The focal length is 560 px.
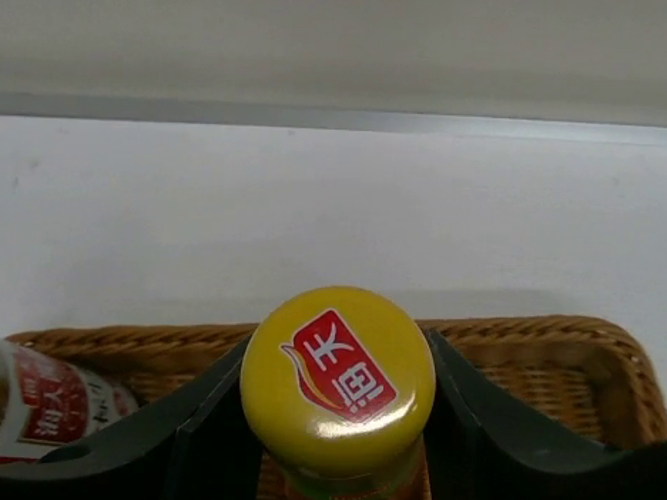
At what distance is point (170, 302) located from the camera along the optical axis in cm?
40.6

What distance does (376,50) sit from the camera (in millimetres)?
417

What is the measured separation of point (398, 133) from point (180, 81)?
19.2cm

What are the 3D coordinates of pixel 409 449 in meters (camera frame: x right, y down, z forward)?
(0.013, 0.035, 0.097)

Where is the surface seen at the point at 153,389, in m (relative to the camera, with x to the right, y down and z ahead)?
(-0.117, 0.091, 0.366)

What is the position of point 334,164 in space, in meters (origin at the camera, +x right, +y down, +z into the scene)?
(0.001, -0.066, 0.439)

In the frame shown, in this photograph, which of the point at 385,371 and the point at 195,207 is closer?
the point at 385,371

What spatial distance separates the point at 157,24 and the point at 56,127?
135mm

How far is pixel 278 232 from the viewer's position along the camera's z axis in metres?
0.42

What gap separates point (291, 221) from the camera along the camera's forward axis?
42.2cm

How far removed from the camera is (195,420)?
88mm

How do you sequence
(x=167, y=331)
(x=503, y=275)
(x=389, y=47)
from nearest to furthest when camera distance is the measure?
(x=167, y=331) < (x=503, y=275) < (x=389, y=47)

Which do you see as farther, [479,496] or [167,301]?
[167,301]

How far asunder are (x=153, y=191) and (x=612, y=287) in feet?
1.14

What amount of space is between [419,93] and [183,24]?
18.7cm

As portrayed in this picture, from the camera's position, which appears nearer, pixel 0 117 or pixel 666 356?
pixel 666 356

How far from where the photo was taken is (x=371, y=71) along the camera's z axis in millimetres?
440

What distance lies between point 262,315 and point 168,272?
80 millimetres

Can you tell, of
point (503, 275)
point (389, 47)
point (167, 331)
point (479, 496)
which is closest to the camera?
point (479, 496)

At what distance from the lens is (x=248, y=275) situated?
0.41 meters

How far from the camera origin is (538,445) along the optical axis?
7.2 centimetres

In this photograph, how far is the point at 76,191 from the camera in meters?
0.46

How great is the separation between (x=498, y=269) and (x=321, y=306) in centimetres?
30.3
